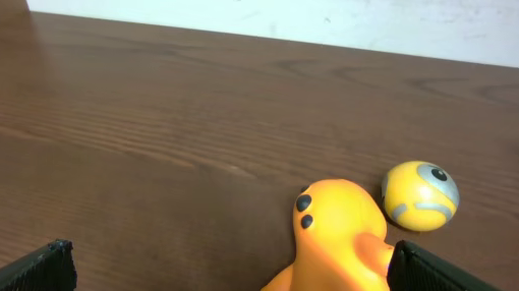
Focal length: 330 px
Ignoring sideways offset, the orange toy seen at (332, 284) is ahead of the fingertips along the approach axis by 2.5 in.
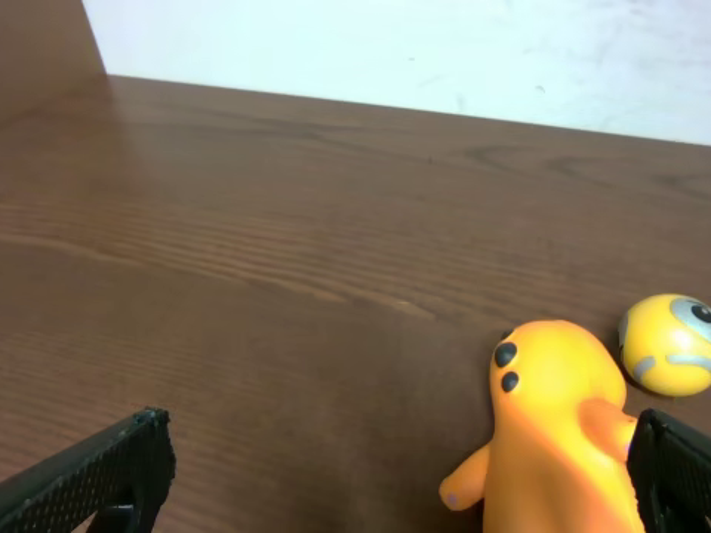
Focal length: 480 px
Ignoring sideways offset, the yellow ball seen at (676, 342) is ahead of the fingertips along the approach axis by 5.5 in.
